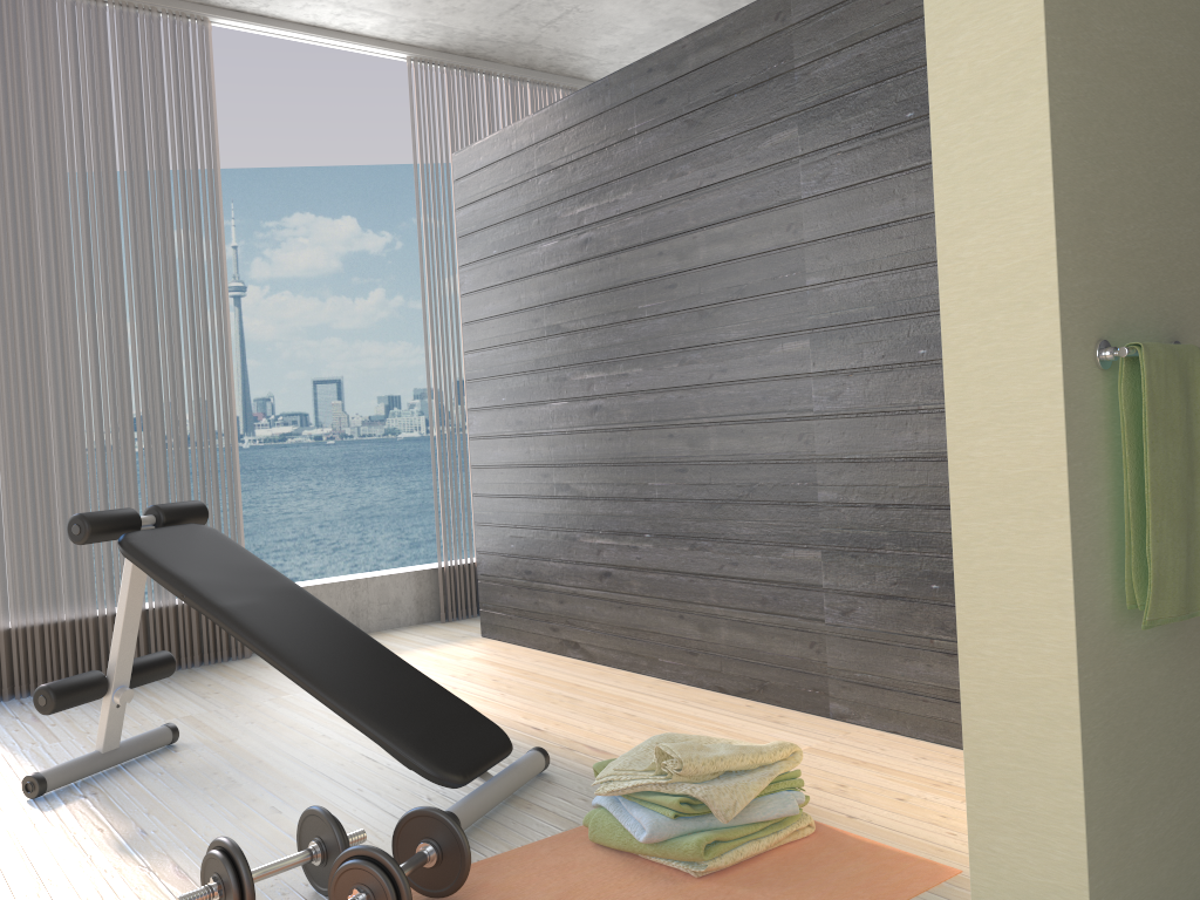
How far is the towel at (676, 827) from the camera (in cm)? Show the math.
Edge pixels: (594, 806), (806, 802)
Physical size ≈ 46.0 cm
Apparent size = √((806 - 594)² + (806 - 802)²) = 212 px
Focal length ≈ 1040 px
Depth = focal length · physical size / apparent size = 1040 · 46.0 / 212 = 225.7 cm
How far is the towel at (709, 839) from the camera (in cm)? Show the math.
Edge pixels: (586, 814), (799, 821)
Physical size ≈ 45.8 cm
Apparent size = √((799 - 586)² + (821 - 814)²) = 213 px
Depth = focal length · physical size / apparent size = 1040 · 45.8 / 213 = 223.6 cm
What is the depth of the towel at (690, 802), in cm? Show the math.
Edge pixels: (594, 771), (803, 781)
Physical size ≈ 45.9 cm
Apparent size = √((803 - 594)² + (781 - 771)²) = 209 px
Depth = focal length · physical size / apparent size = 1040 · 45.9 / 209 = 228.4 cm
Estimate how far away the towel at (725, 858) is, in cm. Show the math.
Edge pixels: (658, 863), (814, 820)
Physical size ≈ 34.8 cm
Apparent size = √((814 - 658)² + (863 - 820)²) = 162 px
Depth = focal length · physical size / apparent size = 1040 · 34.8 / 162 = 223.4 cm
